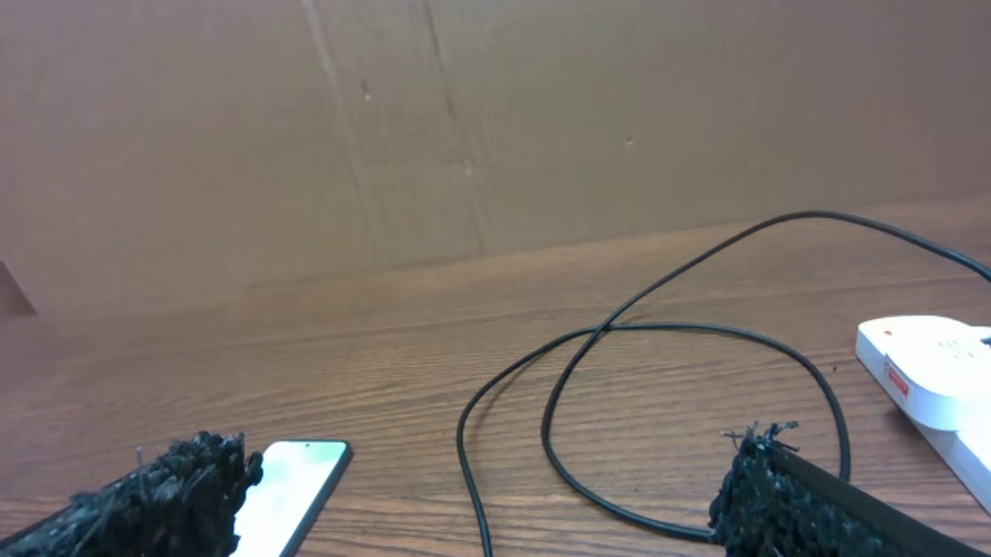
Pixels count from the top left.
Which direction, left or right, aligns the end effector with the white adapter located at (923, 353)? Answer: Pretty sure it's right.
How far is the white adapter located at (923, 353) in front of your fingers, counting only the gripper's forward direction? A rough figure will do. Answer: Something like 16 cm.
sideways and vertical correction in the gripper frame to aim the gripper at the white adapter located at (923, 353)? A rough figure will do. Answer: Move the gripper 23 cm to the right and 8 cm down.
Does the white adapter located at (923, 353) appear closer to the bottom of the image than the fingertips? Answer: No.
